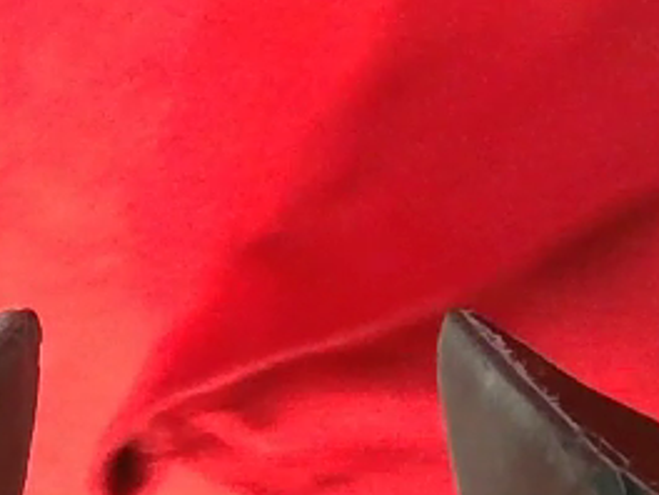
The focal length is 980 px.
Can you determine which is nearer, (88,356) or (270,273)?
(270,273)

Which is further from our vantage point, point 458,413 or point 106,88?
point 106,88

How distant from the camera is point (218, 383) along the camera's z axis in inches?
8.05

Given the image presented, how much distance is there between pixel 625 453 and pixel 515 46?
84 mm

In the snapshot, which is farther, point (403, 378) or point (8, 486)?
point (403, 378)

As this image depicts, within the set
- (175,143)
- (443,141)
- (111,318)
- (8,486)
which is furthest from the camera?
(111,318)

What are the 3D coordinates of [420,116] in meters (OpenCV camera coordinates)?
(0.015, -0.023, 0.169)

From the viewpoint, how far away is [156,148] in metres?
0.19

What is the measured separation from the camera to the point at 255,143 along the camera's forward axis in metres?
0.18

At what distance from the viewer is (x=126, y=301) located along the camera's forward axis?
0.21 meters

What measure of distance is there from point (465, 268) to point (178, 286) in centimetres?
6.2

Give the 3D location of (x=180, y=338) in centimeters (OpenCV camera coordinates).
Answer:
(-3.2, 1.9, 20.8)

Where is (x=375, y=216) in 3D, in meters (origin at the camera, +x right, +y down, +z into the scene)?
(0.008, -0.006, 0.180)

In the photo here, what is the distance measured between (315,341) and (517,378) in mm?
82

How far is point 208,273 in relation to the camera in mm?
199

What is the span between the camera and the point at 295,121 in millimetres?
179

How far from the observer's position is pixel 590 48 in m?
0.15

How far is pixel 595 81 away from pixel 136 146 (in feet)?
0.29

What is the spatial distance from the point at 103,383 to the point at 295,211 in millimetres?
71

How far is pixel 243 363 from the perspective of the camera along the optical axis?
7.91 inches

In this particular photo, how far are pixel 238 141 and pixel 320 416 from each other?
0.190ft

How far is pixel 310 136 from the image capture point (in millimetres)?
179

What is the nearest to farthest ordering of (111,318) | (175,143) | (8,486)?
(8,486) < (175,143) < (111,318)
